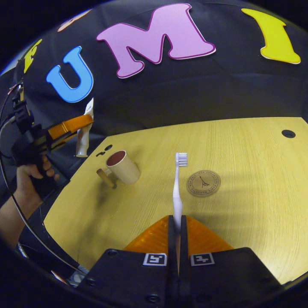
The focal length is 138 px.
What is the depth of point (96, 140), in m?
0.81
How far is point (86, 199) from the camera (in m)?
0.42
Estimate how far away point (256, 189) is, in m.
0.27
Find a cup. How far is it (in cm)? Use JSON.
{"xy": [123, 168], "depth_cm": 38.0}
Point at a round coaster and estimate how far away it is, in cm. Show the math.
Location: (203, 183)
Edges: (186, 183), (220, 183)
Apparent span = 220 − 186 = 34 px
Real span ≈ 8.6 cm
Depth = focal length × real span ÷ apparent span = 138 × 8.6 ÷ 34 = 34.9 cm
